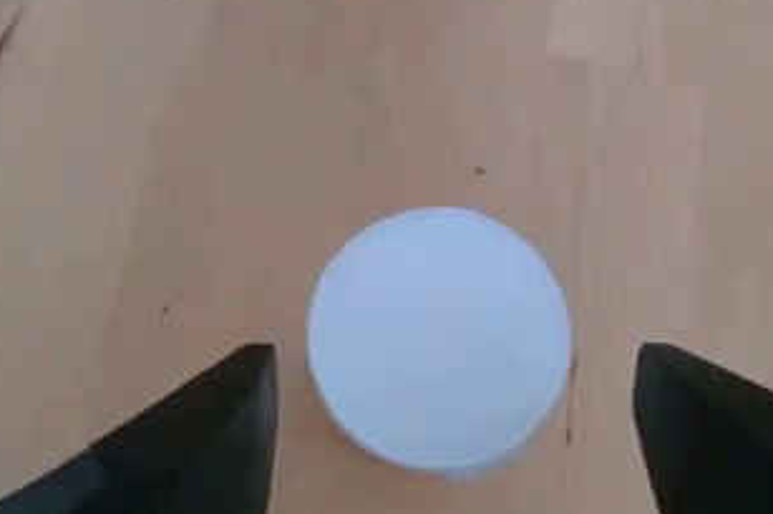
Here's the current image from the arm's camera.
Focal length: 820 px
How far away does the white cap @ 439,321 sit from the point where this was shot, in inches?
Depth: 5 inches.
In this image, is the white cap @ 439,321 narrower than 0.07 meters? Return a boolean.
true
